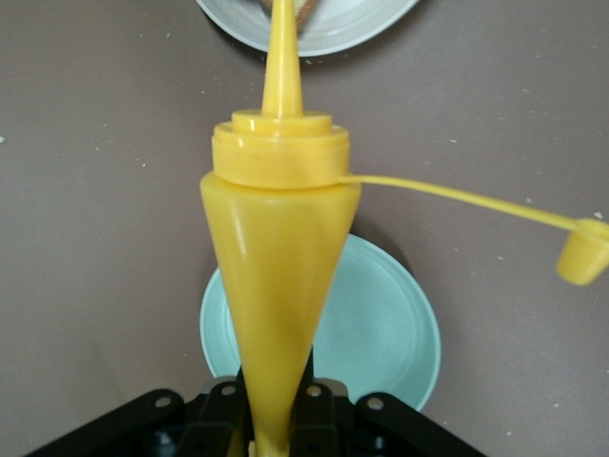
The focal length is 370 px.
1. How much extra distance from the camera does the spot at (424,135) have compared with the yellow bottle at (277,287)? Report lengths in inches. No need to be exact. Number only.
7
2. please estimate depth for the green plate at (381,333)
Report lengths in inches. No need to be exact. Number only.
12
3. Estimate the extra distance from the camera to the spot at (188,339) compared with the spot at (565,331). Report lengths in inches. No need to be exact. Number only.
3
4. Tell which is farther away: the spot at (580,188) or the spot at (387,353).
spot at (387,353)
5. Could you estimate how far the spot at (535,242) is from the camera? Report lengths in inches. No need to be exact. Number only.
11
